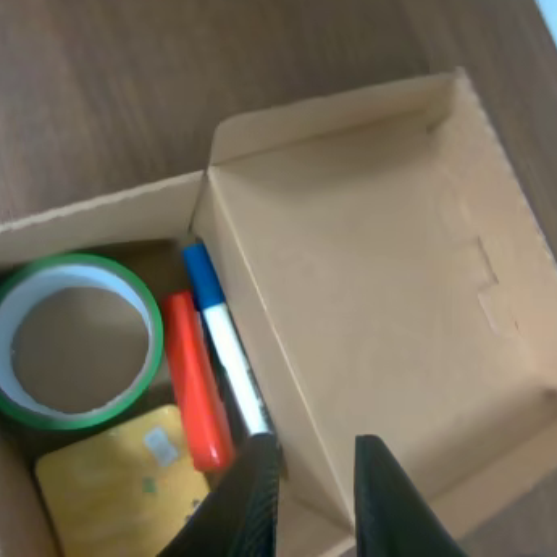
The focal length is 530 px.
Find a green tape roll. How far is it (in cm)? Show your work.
Position in the image: (70, 272)
Endpoints: (67, 255), (67, 428)
Apparent size = 428 - 255 = 173 px
Physical size ≈ 8.8 cm
Distance from the camera = focal length · physical size / apparent size = 530 · 8.8 / 173 = 27.0 cm
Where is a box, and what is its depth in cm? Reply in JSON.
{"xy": [414, 336], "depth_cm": 27.3}
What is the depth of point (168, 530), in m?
0.292
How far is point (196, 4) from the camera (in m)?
0.391
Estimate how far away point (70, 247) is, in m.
0.275
